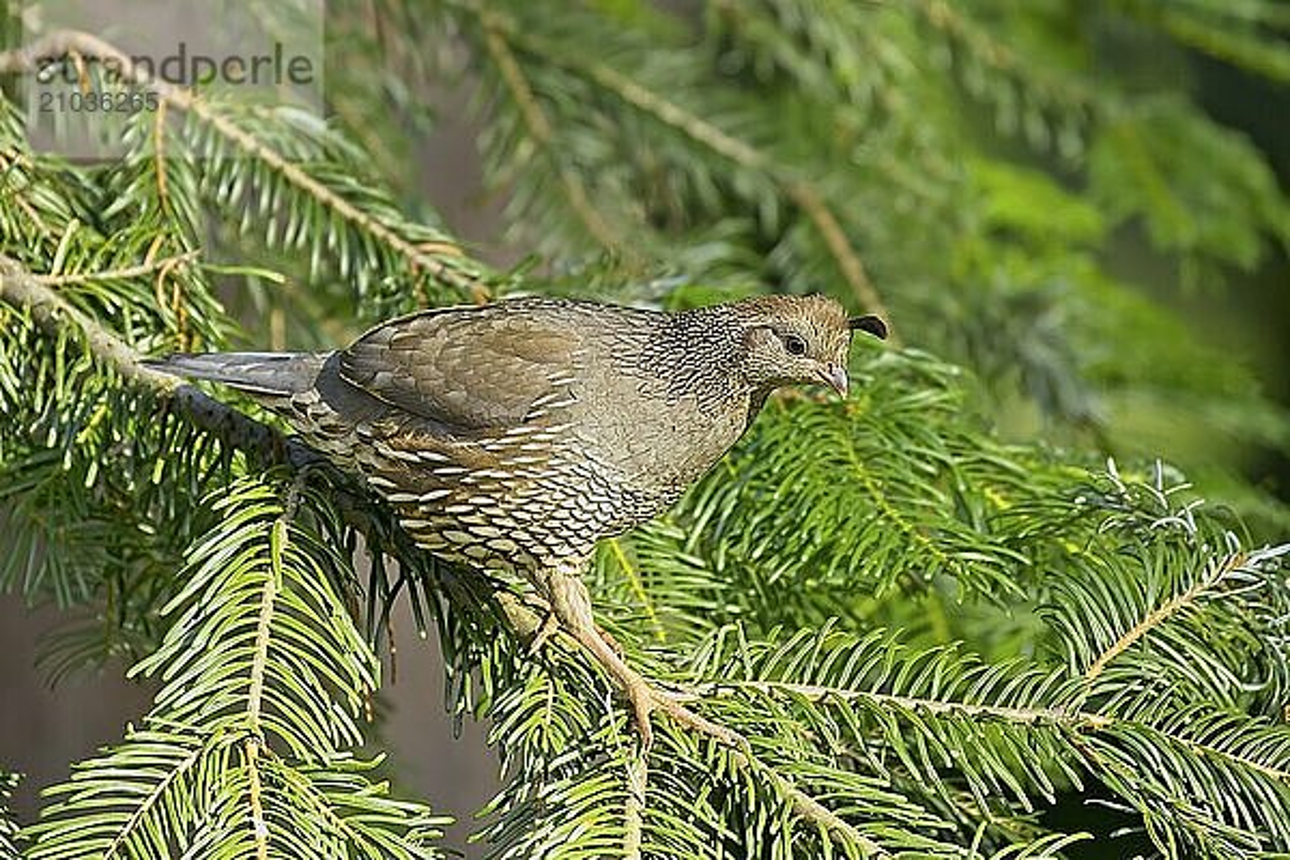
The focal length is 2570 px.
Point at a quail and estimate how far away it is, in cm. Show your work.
Pixel: (542, 424)
Endpoints: (155, 366), (846, 392)
Apparent size = sqrt((846 - 155)**2 + (392 - 366)**2) = 691 px
Real size ~ 23.5 cm
Depth = focal length * real size / apparent size = 2570 * 23.5 / 691 = 87.4 cm
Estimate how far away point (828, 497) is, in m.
0.919
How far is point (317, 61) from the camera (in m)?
1.236
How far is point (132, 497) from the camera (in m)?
0.916
